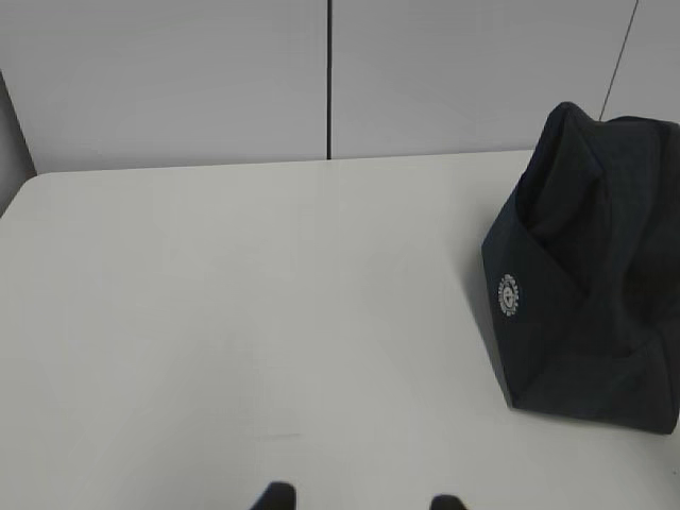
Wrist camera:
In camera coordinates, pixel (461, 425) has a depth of 392 mm.
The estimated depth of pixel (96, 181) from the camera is 645 mm.
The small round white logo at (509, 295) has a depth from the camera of 423 mm.
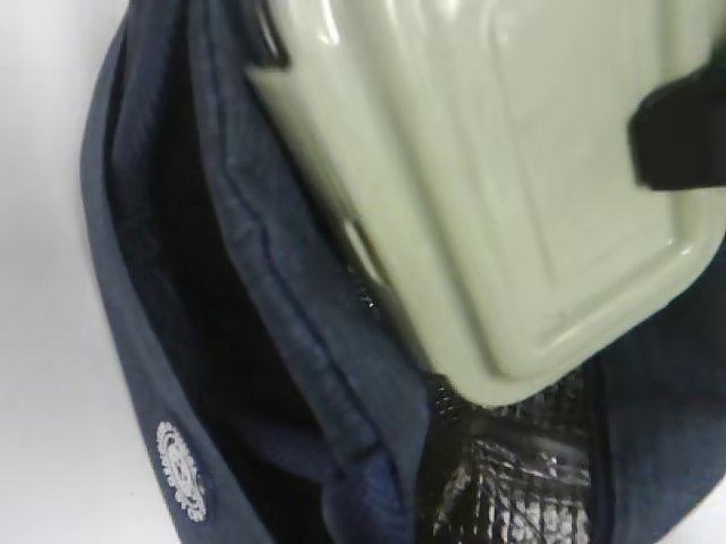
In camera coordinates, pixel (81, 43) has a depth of 284 mm.
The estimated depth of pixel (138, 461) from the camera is 243 mm.
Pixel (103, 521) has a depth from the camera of 233 mm.
